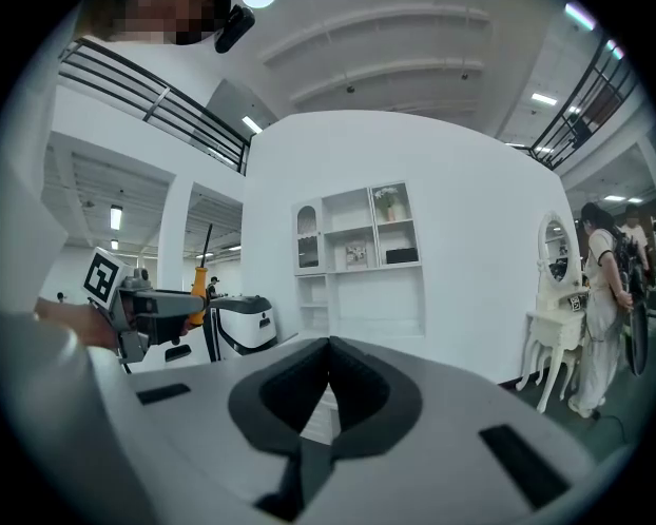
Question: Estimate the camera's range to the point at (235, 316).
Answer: roughly 45.0 in

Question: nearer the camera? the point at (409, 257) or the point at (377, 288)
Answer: the point at (409, 257)

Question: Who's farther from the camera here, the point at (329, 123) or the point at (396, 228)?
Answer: the point at (329, 123)

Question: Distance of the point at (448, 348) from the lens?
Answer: roughly 36.9 in

